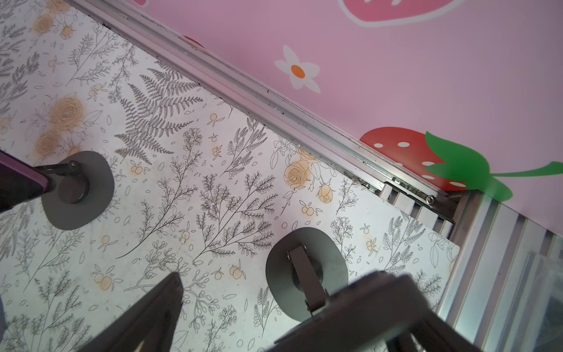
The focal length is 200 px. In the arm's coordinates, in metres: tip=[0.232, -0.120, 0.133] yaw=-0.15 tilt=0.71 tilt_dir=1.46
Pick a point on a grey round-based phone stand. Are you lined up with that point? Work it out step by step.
Grey round-based phone stand: pixel (67, 216)
Spot straight below the gripper: (279, 250)
Offset right in the image: about -0.242 m
Offset up in the image: about 0.034 m
Image right, in the arm's axes = (cos(yaw), sin(yaw)) = (cos(-0.15), sin(-0.15)) = (0.989, -0.149)
Image up, in the arm's axes = (-sin(yaw), cos(yaw)) = (0.149, 0.989)
Move = offset right * image right + offset up * image up = -0.242 * (0.989, -0.149) + 0.034 * (0.149, 0.989) = (-0.234, 0.070) m
Goal = tip + move = (0.232, -0.120) + (-0.234, 0.070) = (-0.002, -0.050) m
Distance to move = sqrt((-0.234)^2 + 0.070^2) = 0.244 m
Lined up (within 0.02 m)? 0.244 >= 0.02, so no
